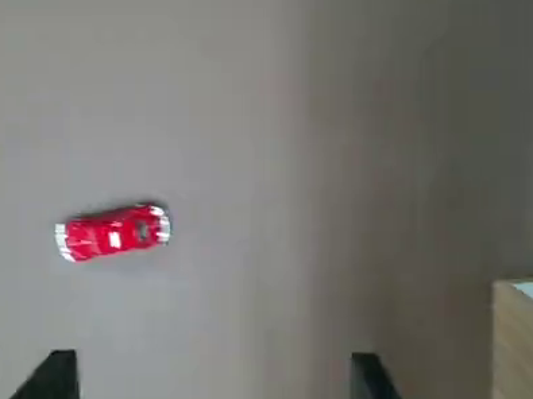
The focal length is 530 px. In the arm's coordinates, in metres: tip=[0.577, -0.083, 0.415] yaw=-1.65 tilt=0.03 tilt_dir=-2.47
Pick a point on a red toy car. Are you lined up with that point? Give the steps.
Red toy car: at (139, 227)
Going straight down, the gripper lands at: (236, 185)
Gap right in the image ≈ -0.102 m
Gap up in the image ≈ -0.041 m
Image right, in the arm's axes = (cos(yaw), sin(yaw)) = (cos(-1.65), sin(-1.65)) = (-0.079, -0.997)
Image up, in the arm's axes = (-sin(yaw), cos(yaw)) = (0.997, -0.079)
Move = gap right · image right + gap up · image up = -0.102 · (-0.079, -0.997) + (-0.041) · (0.997, -0.079) = (-0.033, 0.105) m
New position = tip + move = (0.577, -0.083) + (-0.033, 0.105) = (0.544, 0.022) m
Length of the move = √((-0.033)² + 0.105²) = 0.110 m
Lined up (within 0.02 m)? 0.110 ≥ 0.02, so no
